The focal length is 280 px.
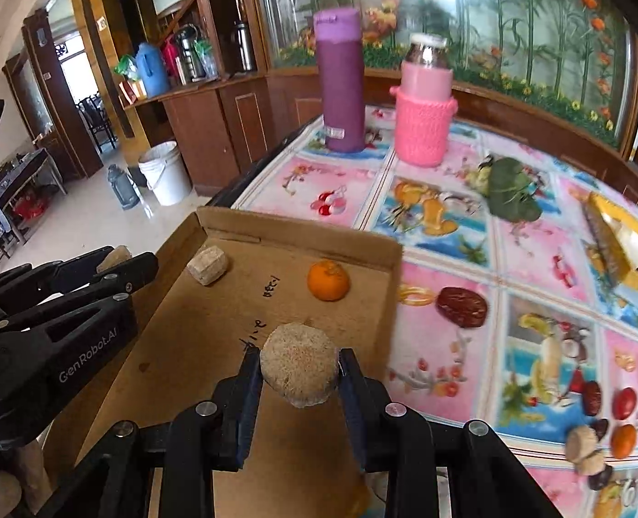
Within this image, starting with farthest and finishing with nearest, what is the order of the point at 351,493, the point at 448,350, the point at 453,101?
1. the point at 453,101
2. the point at 448,350
3. the point at 351,493

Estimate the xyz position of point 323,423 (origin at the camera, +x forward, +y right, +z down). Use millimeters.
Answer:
(159, 5, 105)

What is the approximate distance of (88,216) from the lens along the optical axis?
1.813 m

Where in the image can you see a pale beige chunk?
(208, 265)

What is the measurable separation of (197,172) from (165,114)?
630 millimetres

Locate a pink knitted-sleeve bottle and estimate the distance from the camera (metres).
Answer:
(425, 104), 0.294 metres

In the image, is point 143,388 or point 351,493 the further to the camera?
point 143,388

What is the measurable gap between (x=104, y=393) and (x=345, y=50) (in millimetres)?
457

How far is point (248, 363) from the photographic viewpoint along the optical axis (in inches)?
3.90

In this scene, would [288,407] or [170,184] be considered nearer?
[288,407]

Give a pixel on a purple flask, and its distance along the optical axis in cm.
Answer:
(341, 79), 32.1 cm

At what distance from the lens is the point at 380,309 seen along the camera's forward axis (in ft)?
0.709

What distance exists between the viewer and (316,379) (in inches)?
3.86

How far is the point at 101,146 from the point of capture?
307.3 centimetres

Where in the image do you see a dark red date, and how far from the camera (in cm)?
(462, 307), 19.3 cm

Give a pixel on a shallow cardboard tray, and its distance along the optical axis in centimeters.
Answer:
[302,230], 24.1 centimeters

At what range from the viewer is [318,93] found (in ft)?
3.733

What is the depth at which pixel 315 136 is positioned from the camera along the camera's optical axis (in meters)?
0.437

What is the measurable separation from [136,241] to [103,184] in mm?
1468

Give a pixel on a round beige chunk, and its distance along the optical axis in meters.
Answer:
(300, 363), 0.100 meters

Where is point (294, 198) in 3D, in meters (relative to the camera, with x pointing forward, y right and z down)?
(0.330, -0.029, -0.073)

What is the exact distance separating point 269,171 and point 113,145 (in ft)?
13.628

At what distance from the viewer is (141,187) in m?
1.946
